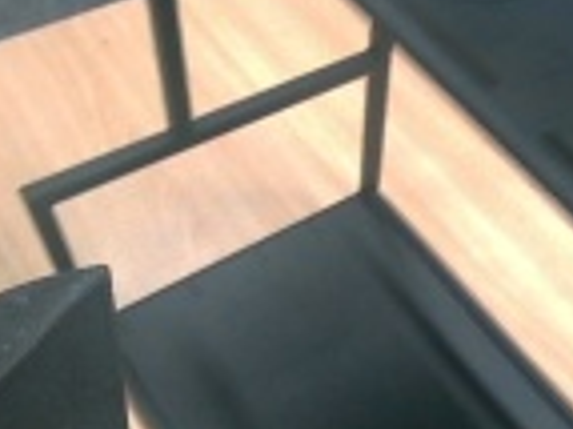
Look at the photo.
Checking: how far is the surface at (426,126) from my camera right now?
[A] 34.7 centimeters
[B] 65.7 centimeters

B

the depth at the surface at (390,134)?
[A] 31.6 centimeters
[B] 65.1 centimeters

B

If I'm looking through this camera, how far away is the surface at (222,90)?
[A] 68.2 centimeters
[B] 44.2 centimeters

A

